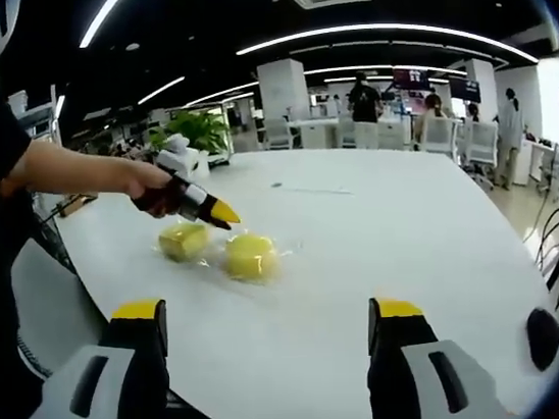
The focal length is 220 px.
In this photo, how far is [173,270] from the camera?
0.354m

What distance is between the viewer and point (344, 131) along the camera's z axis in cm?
297.4

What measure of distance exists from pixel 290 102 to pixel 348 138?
2972 millimetres

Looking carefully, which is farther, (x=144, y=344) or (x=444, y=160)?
(x=444, y=160)

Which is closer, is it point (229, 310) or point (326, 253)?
point (229, 310)

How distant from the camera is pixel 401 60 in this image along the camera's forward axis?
4316 mm

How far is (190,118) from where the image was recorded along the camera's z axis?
793 mm

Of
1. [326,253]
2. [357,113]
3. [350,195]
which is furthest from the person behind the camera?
[357,113]

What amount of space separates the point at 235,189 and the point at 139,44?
3608 mm

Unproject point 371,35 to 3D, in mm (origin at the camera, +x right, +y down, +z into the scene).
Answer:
(2156, -3886, 3322)

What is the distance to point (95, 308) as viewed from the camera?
265mm

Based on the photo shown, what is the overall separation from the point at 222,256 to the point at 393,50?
6.387 meters

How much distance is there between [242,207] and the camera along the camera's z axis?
573 mm

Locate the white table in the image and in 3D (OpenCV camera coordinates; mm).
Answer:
(428, 232), at (289, 46, 342)

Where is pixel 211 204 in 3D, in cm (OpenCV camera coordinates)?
(-11.4, -0.9, 35.1)

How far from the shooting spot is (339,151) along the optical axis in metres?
1.043

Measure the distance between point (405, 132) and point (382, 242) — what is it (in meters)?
3.196

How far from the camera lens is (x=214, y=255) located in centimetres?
38.8
